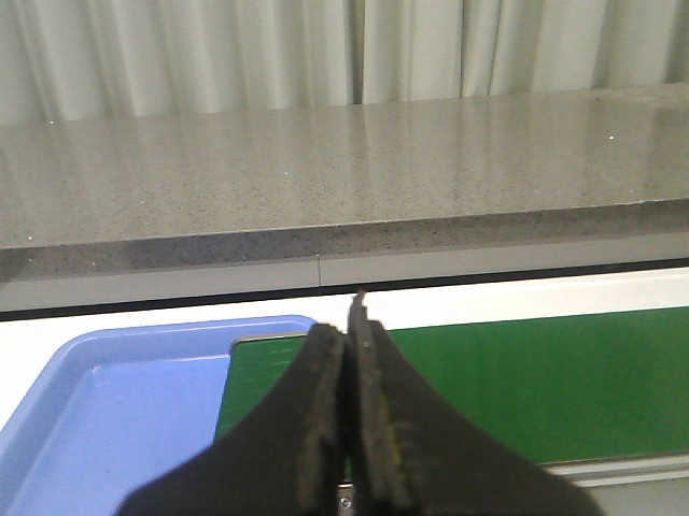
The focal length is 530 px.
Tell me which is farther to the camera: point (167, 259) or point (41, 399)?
point (167, 259)

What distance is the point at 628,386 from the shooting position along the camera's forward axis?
15.02 inches

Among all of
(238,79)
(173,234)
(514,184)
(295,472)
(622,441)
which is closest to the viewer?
(295,472)

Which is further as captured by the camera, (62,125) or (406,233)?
(62,125)

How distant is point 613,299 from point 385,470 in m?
0.61

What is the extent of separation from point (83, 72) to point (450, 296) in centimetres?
93.4

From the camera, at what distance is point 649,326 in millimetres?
438

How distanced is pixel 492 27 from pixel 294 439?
46.40 inches

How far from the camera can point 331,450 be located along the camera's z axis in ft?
0.28

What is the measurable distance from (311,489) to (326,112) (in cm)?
109.1

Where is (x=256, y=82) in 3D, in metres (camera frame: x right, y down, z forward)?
(-0.193, -0.331, 1.152)

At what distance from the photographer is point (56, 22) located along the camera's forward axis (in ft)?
3.47

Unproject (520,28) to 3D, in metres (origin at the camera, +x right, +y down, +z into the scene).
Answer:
(0.373, -0.439, 1.134)

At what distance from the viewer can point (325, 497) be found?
76 mm

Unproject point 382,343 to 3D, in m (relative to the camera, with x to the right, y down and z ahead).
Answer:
(0.007, 0.021, 0.102)

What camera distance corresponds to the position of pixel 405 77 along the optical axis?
3.842 ft

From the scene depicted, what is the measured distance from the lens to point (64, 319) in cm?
62.1

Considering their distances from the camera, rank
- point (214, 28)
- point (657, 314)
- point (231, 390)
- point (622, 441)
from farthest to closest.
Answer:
point (214, 28) → point (657, 314) → point (231, 390) → point (622, 441)

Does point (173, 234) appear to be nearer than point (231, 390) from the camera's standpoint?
No

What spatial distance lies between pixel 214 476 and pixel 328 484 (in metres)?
0.02

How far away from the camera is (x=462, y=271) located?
64.1 centimetres

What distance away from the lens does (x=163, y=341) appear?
0.54 m
